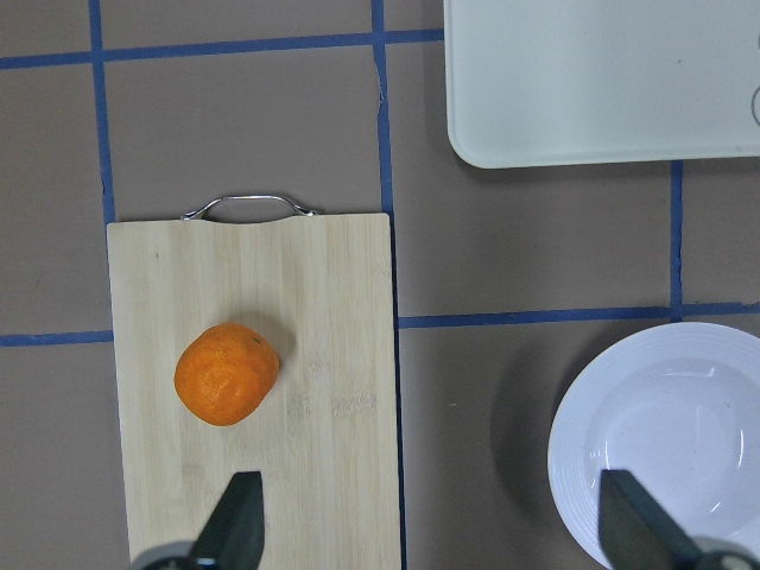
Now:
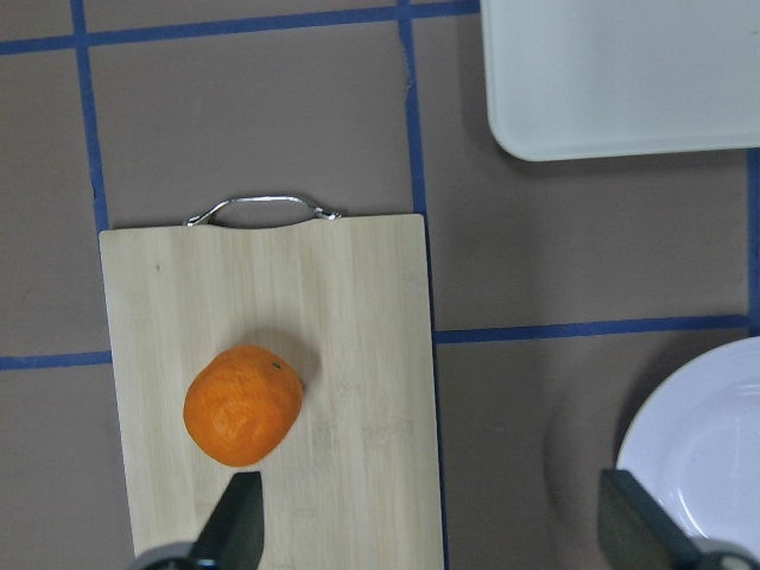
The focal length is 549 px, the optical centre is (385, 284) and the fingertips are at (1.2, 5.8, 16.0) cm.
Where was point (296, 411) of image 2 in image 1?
[273, 379]
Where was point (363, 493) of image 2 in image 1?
[329, 457]
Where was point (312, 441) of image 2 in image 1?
[287, 411]
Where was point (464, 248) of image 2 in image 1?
[424, 244]
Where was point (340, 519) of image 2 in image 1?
[308, 480]
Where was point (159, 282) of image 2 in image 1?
[158, 268]
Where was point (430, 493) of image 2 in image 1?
[389, 459]
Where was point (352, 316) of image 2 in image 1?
[324, 301]
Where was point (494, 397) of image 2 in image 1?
[446, 375]
